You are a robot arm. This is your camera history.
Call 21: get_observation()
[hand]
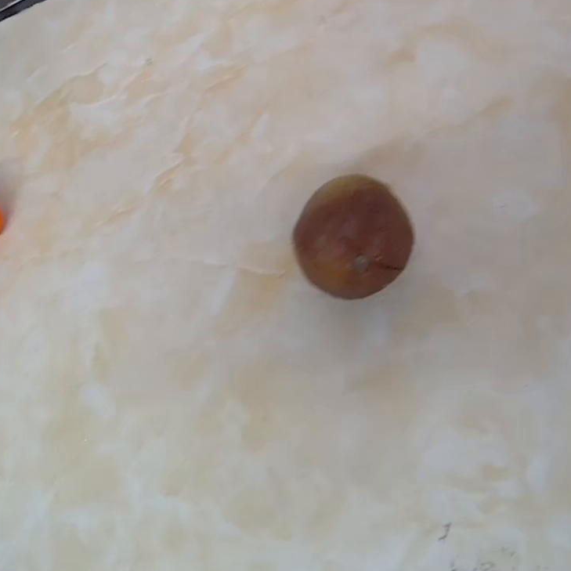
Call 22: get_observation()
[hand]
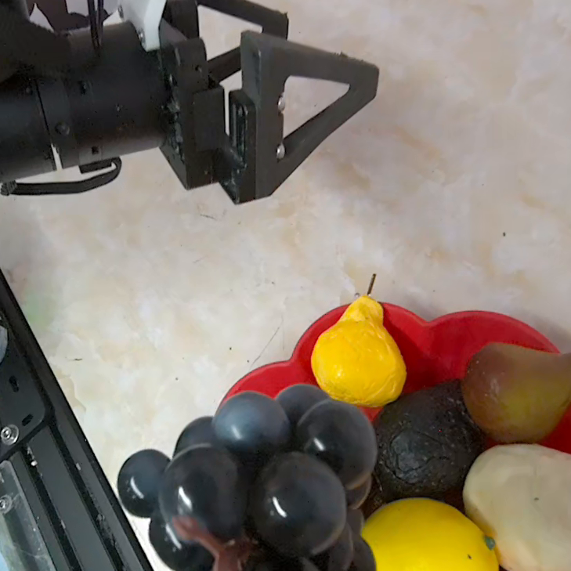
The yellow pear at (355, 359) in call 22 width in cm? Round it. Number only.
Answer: 5
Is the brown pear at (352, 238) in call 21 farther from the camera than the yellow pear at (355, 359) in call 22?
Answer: no
